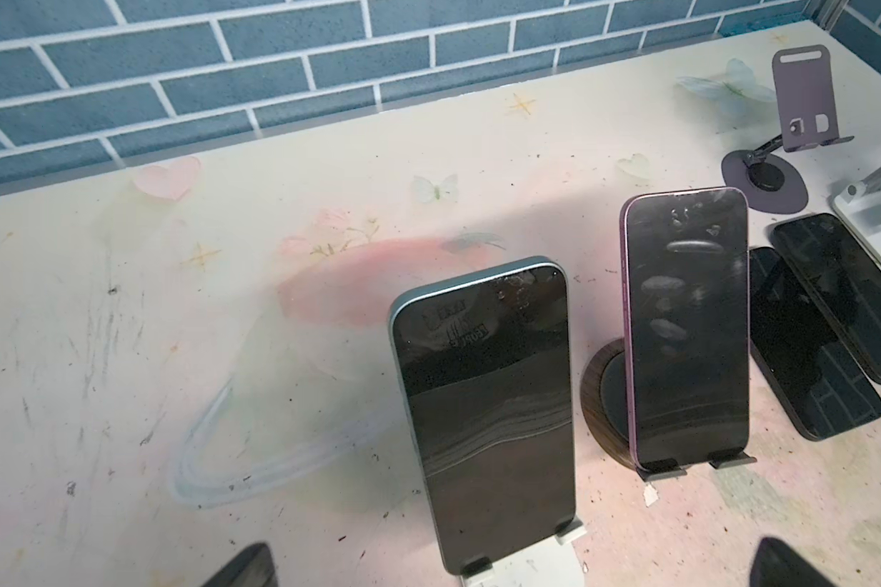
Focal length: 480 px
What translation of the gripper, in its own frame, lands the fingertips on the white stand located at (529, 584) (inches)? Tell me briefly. 0.4 inches to the right, 6.8 inches down and 4.0 inches forward in the gripper frame.
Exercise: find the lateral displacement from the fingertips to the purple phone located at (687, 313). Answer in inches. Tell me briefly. 3.7 inches to the right, roughly.
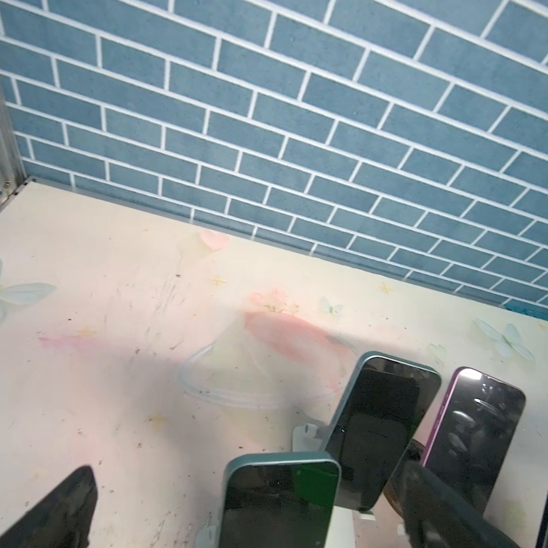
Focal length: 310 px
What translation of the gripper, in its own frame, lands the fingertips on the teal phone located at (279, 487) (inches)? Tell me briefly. 0.7 inches to the right, 3.2 inches down and 1.8 inches forward in the gripper frame.
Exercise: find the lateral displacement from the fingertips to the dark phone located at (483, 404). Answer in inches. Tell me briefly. 9.1 inches to the right, roughly.
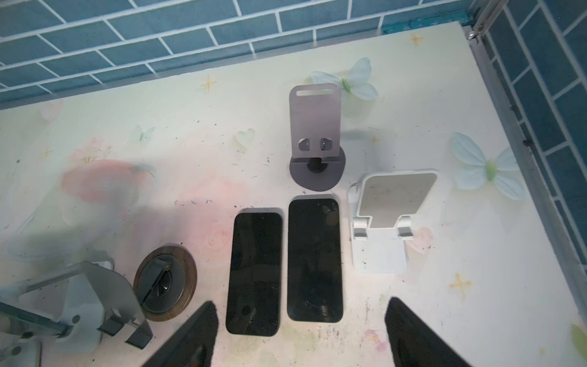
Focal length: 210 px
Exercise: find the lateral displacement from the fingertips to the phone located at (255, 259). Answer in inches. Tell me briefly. 2.3 inches to the left, roughly.
